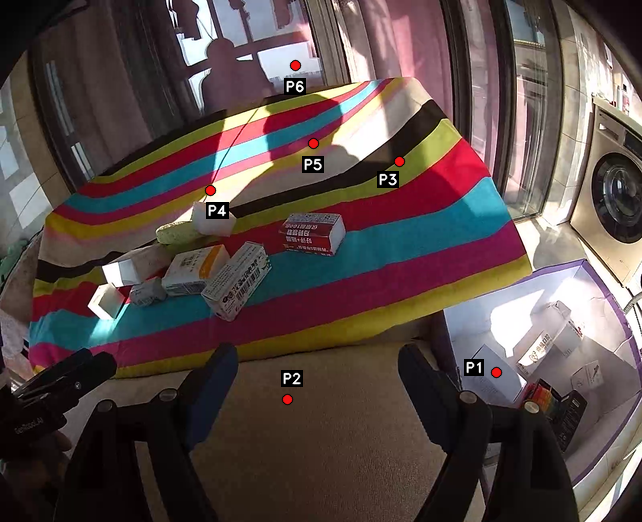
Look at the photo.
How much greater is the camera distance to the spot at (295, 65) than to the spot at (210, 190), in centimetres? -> 8.7 cm.
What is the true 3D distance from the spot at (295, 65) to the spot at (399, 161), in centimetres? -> 53.4 cm.
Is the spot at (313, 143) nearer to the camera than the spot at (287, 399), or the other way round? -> The spot at (287, 399).
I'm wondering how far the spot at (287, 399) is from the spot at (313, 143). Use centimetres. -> 44.7 cm.
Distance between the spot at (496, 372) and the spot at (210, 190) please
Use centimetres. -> 56.4 cm.
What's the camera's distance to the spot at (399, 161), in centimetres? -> 32.0 cm.
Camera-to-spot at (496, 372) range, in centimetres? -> 22.9 cm.
